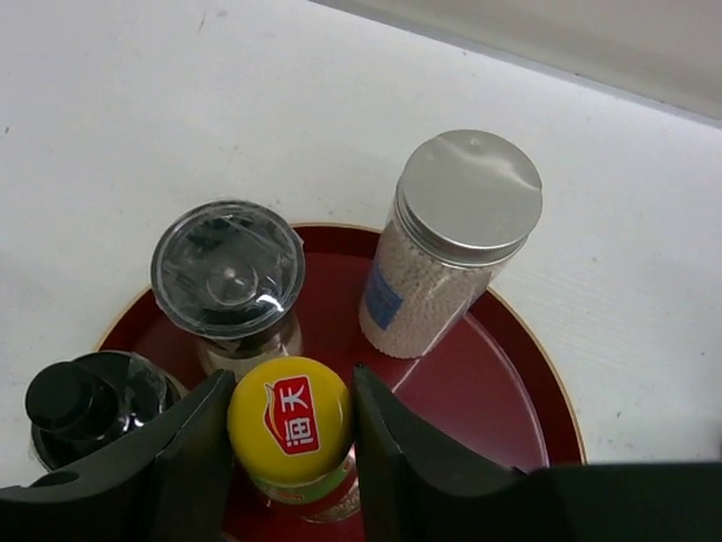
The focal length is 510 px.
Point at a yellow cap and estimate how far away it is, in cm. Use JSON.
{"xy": [289, 413], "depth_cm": 12.5}
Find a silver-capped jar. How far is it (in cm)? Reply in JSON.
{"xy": [467, 199], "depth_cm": 20.0}
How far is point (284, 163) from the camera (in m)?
0.388
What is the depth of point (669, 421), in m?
0.326
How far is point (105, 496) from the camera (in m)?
0.060
